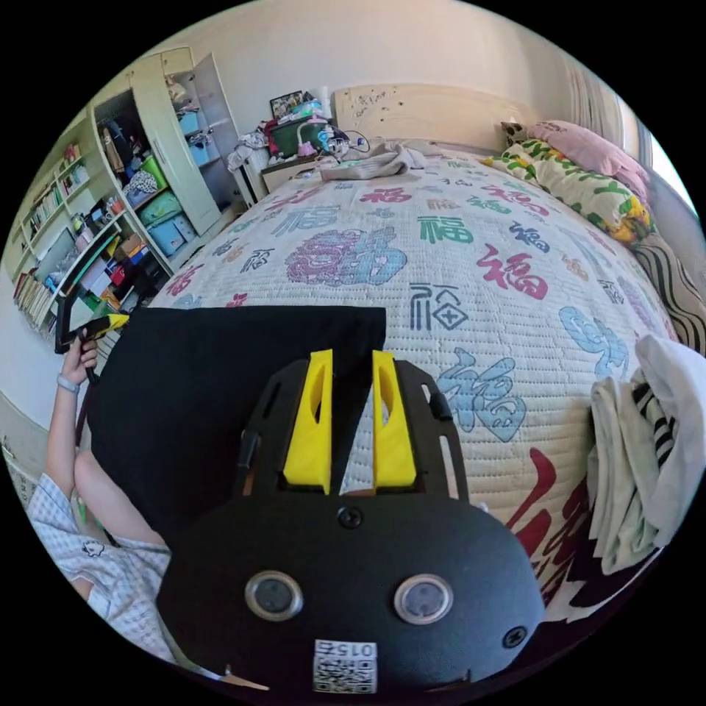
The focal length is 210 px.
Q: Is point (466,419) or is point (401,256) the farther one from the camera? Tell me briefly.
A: Of point (466,419) and point (401,256), the more remote from the camera is point (401,256).
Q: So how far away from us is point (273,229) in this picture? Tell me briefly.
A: Point (273,229) has a depth from the camera of 39.7 centimeters.
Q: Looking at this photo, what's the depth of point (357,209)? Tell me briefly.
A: The range from the camera to point (357,209) is 38.4 centimeters.
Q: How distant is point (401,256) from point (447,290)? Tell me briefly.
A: The segment joining point (447,290) and point (401,256) has a length of 9.0 centimeters.
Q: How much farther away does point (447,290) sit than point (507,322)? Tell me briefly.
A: The depth gap between point (507,322) and the farther point (447,290) is 3.3 centimeters.
